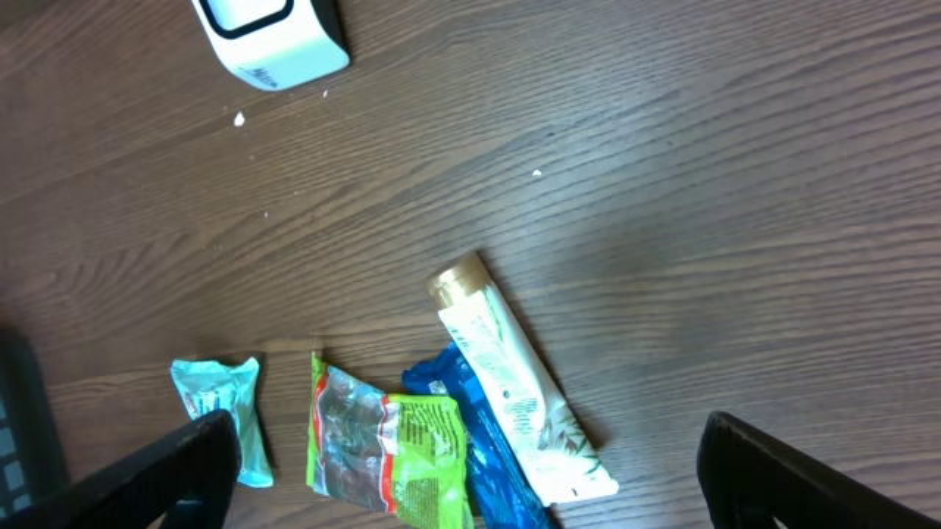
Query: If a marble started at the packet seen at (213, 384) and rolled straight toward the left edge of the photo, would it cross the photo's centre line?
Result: no
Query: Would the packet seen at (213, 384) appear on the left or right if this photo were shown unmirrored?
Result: left
